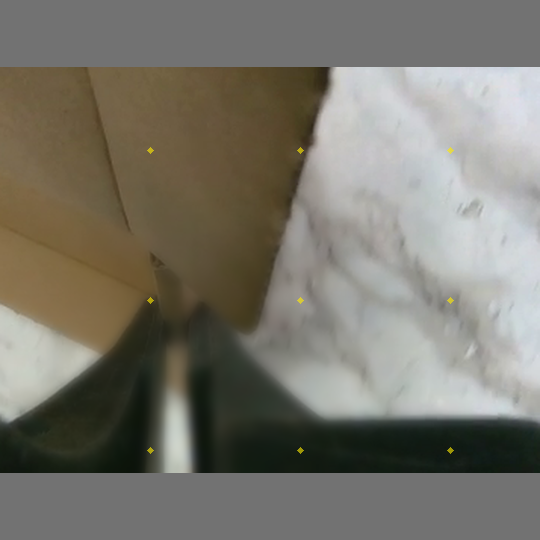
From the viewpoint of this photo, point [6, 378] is 27.7 centimeters away.
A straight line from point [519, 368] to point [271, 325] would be 10.2 centimeters long.
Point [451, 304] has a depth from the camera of 25.4 centimeters.
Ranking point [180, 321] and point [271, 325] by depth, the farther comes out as point [271, 325].
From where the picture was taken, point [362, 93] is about 24.9 centimeters away.
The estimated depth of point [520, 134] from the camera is 24.5 centimeters.
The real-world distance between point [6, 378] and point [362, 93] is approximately 20.8 centimeters.
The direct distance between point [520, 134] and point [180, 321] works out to 18.0 centimeters.
